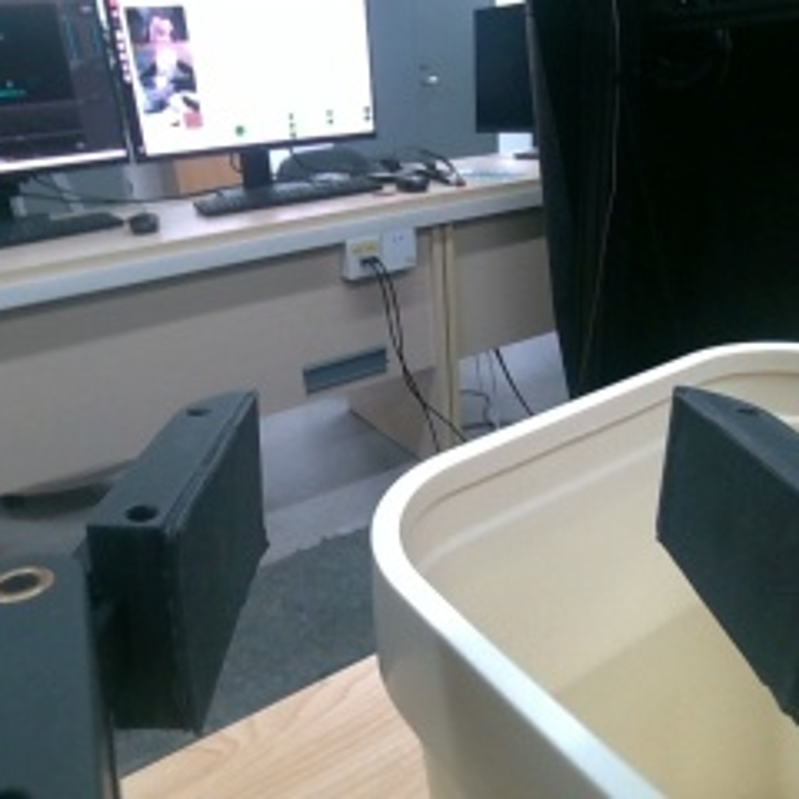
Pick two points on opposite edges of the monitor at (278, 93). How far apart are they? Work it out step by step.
Actual size ~ 58.4 cm
Edges: (124, 93), (371, 93)
Size in pixels = 371 - 124 = 247 px
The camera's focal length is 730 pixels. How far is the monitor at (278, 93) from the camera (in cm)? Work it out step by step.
Distance = focal length * actual size / size in pixels = 730 * 58.4 / 247 = 172.6 cm
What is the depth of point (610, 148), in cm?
136.1
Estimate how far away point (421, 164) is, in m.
1.836
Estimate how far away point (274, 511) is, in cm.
180.9
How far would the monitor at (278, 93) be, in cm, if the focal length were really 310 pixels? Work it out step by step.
Distance = focal length * actual size / size in pixels = 310 * 58.4 / 247 = 73.3 cm
